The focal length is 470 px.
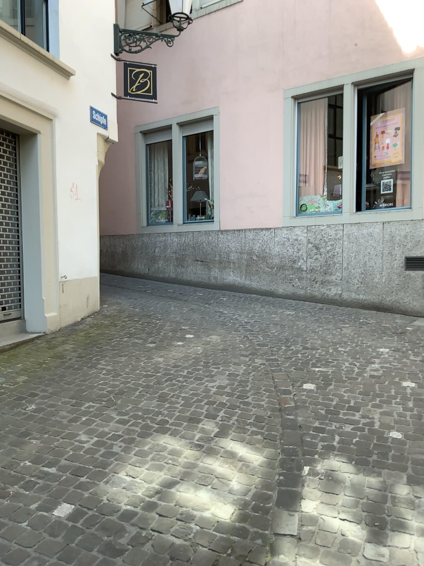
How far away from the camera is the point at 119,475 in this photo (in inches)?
97.4

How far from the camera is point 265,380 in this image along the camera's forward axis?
3885mm

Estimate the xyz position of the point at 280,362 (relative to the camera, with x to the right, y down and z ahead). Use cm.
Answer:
(62, 75, 430)

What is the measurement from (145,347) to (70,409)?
1.50 m

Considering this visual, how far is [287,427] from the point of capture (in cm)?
305

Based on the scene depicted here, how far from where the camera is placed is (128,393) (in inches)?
141

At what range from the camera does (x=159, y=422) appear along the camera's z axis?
3107mm

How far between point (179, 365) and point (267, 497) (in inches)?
80.5

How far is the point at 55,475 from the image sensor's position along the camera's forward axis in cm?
247

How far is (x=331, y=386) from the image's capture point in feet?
12.2

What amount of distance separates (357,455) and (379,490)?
34cm

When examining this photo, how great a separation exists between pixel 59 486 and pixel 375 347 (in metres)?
3.33

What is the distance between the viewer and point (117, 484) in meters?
2.39

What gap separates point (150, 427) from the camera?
304 centimetres

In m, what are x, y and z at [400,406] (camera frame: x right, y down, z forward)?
(1.31, 0.88, 3.28)

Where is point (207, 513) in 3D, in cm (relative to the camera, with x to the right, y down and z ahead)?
(-2, 108, 218)

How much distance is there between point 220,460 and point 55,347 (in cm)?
270
